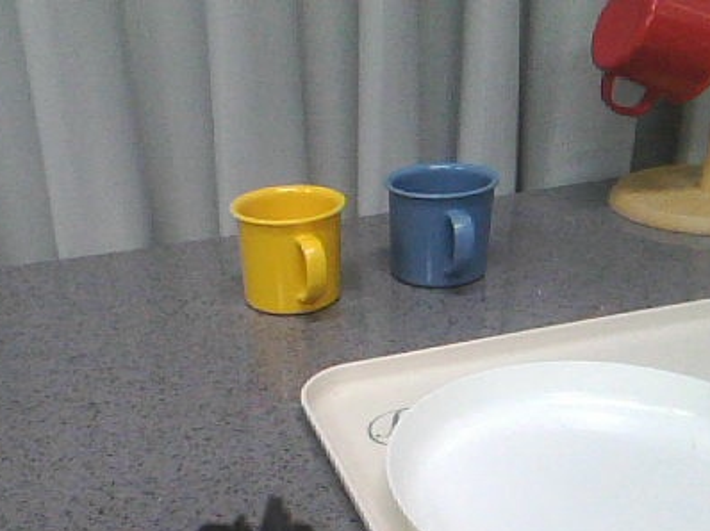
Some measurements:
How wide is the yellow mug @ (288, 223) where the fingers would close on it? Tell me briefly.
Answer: Best guess: 6.6 cm.
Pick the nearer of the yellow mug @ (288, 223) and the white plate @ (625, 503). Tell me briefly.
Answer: That would be the white plate.
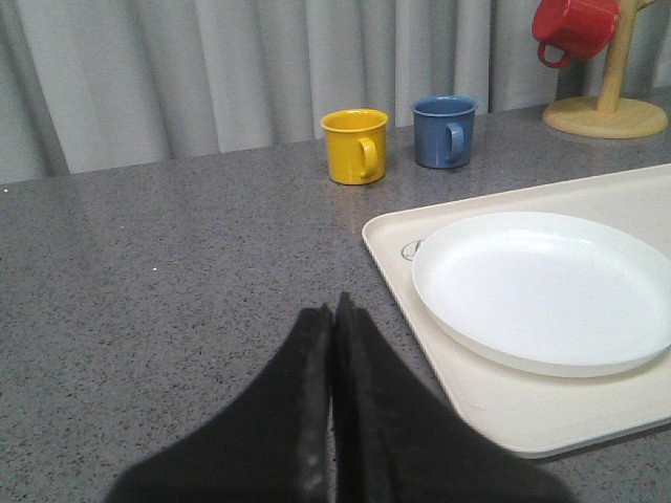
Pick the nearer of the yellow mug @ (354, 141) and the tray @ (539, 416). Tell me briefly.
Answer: That would be the tray.
